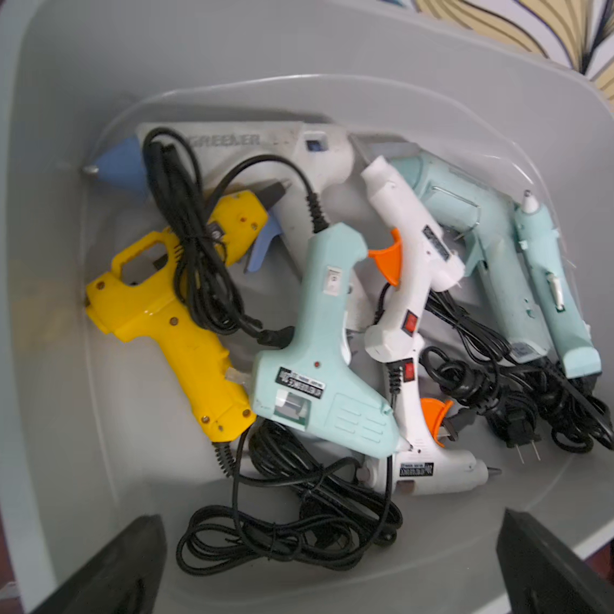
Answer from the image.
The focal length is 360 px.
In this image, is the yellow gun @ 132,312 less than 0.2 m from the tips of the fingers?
yes
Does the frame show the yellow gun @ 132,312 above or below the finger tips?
above
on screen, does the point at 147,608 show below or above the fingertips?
below
